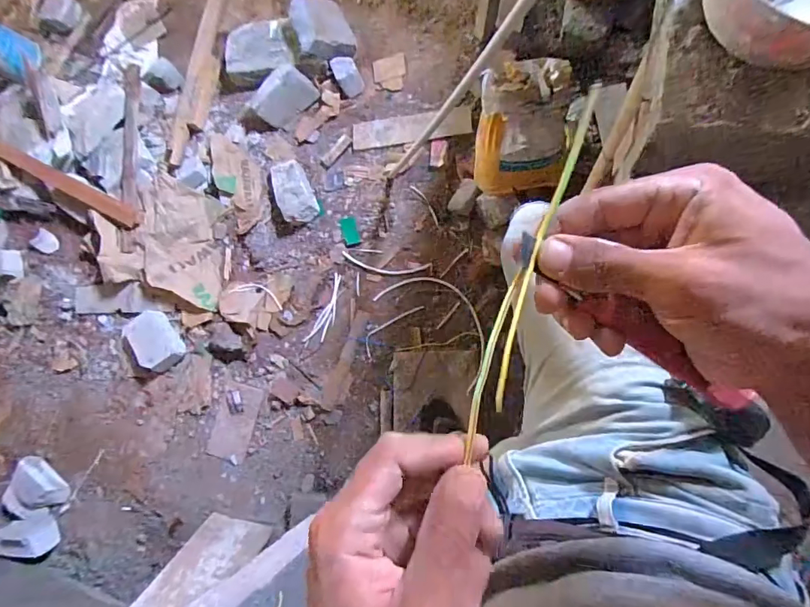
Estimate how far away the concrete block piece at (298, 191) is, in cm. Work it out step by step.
Edges: (281, 161), (304, 223)
Physical size ≈ 22.0 cm
Apparent size = sqrt((304 - 281)^2 + (223 - 161)^2) = 66 px
Focal length ≈ 460 px
Distance = focal length * physical size / apparent size = 460 * 22.0 / 66 = 153.3 cm
